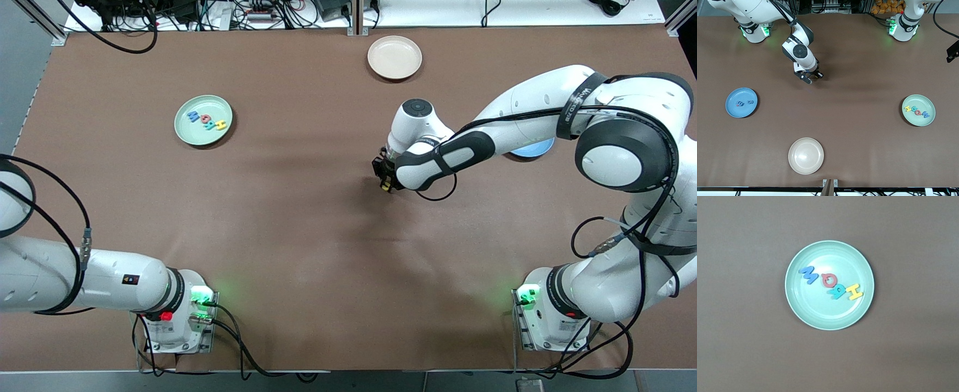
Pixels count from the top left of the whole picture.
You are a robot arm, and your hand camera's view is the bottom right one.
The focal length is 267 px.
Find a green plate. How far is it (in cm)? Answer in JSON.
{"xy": [798, 303], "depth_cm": 61.3}
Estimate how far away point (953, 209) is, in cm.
57.8
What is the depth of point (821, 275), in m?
0.609
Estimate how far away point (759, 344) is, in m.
0.645
